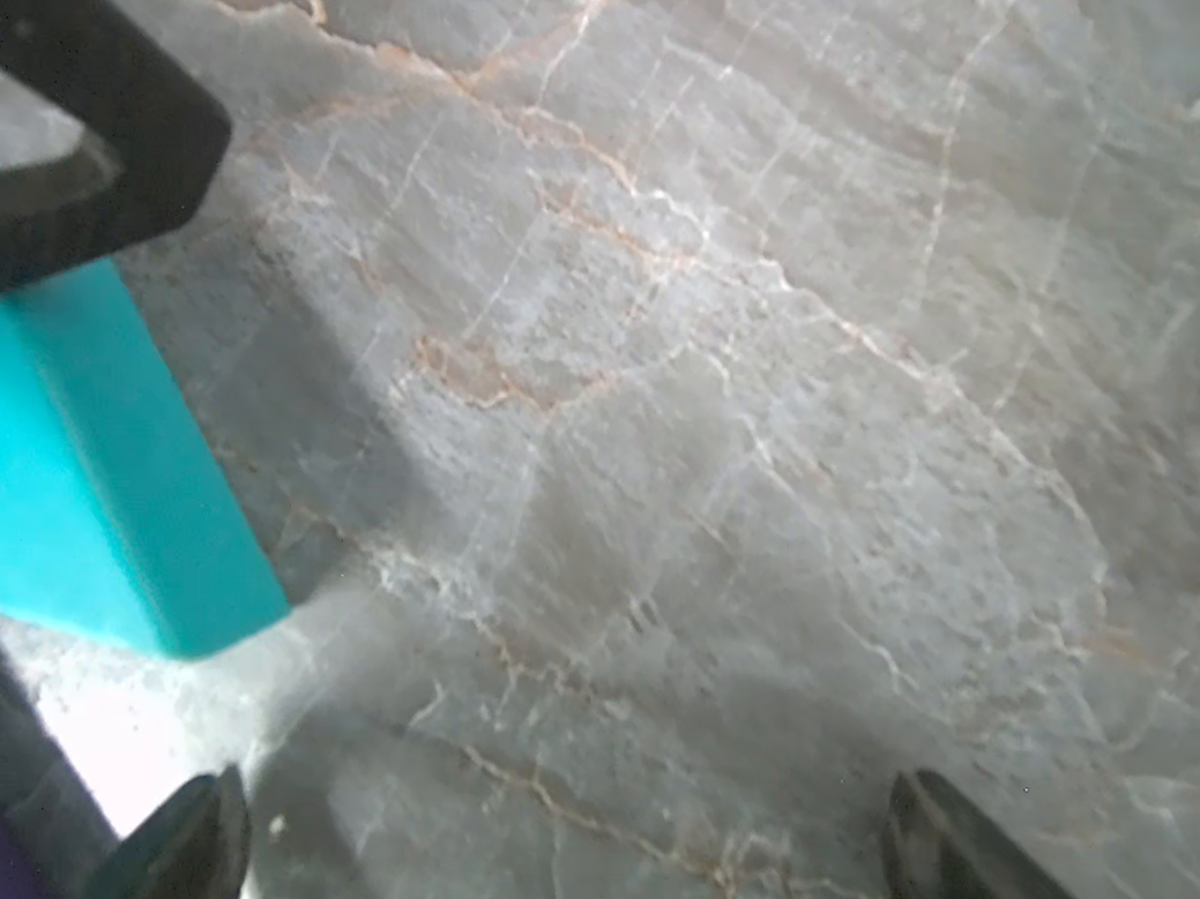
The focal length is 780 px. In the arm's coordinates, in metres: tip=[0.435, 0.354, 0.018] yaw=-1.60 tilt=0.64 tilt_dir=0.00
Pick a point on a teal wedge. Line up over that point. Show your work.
Teal wedge: at (22, 447)
Going straight down, the gripper lands at: (572, 798)
Error right in the image ≈ -0.061 m
Error up in the image ≈ 0.039 m
Image right, in the arm's axes = (cos(yaw), sin(yaw)) = (cos(-1.60), sin(-1.60)) = (-0.029, -1.000)
Image up, in the arm's axes = (-sin(yaw), cos(yaw)) = (1.000, -0.029)
Move = error right * image right + error up * image up = -0.061 * (-0.029, -1.000) + 0.039 * (1.000, -0.029) = (0.041, 0.060) m
New position = tip + move = (0.435, 0.354) + (0.041, 0.060) = (0.476, 0.414) m
Length of the move = sqrt(0.041^2 + 0.060^2) = 0.073 m
Lined up before moving (within 0.02 m)? 0.073 >= 0.02, so no
